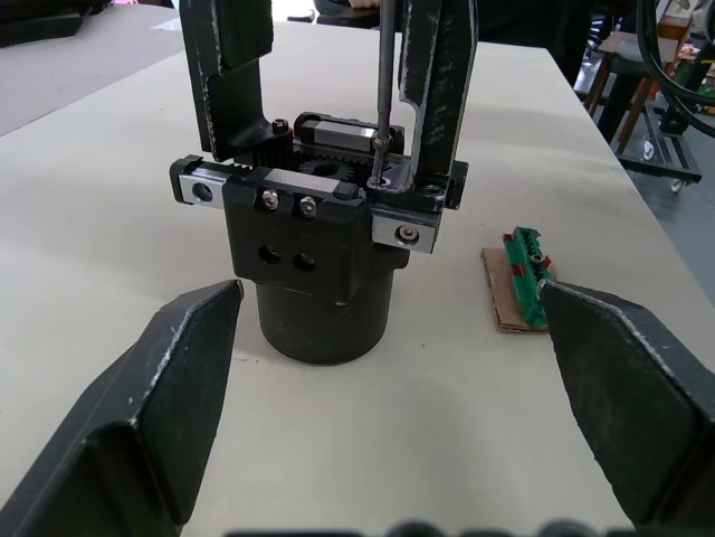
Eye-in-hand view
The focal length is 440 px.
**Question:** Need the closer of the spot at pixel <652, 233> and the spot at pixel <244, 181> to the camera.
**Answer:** the spot at pixel <244, 181>

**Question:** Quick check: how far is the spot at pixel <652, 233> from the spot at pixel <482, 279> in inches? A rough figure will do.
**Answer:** around 4 inches

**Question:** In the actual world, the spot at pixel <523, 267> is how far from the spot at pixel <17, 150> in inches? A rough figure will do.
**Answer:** around 11 inches

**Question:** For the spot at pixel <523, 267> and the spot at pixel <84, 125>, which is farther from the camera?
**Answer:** the spot at pixel <84, 125>

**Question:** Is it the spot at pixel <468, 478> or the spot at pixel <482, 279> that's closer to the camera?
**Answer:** the spot at pixel <468, 478>

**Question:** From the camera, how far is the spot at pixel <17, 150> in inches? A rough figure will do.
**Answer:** around 10 inches

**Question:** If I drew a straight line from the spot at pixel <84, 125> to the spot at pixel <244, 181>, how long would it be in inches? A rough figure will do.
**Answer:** around 10 inches

